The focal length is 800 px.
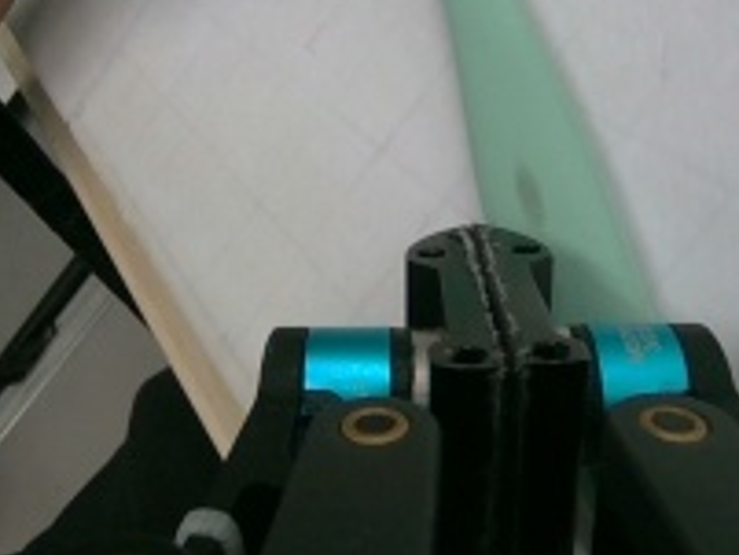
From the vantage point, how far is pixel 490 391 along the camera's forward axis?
0.243 ft

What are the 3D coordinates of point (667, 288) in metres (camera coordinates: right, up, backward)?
(0.039, -0.001, -0.102)

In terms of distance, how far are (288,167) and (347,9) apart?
0.037 metres

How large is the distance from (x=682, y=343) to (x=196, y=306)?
4.25 inches

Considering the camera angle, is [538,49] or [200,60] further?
[200,60]

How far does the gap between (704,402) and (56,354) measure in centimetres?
150.3

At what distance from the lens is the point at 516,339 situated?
7.8cm

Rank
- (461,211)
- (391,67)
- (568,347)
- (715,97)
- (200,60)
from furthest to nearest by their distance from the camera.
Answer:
(200,60), (391,67), (461,211), (715,97), (568,347)

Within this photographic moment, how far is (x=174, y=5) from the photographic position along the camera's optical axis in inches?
8.71

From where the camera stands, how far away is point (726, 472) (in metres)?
0.061

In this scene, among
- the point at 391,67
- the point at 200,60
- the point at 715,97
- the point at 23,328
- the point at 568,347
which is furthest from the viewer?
the point at 23,328

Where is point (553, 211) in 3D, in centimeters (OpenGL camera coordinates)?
(2.7, 1.0, -11.6)

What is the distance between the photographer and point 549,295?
0.315 feet

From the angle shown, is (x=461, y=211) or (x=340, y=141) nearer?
(x=461, y=211)

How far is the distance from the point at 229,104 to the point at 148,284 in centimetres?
4.5

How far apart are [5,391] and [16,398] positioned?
51 mm

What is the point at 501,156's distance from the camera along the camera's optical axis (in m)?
0.127

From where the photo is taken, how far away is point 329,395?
0.271ft

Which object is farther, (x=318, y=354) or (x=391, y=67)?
(x=391, y=67)

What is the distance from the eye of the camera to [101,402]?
51.29 inches

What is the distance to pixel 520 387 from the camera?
0.074 meters

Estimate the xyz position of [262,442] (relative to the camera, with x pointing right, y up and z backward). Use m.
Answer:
(-0.010, -0.016, -0.077)

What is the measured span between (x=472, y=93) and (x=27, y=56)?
208 mm
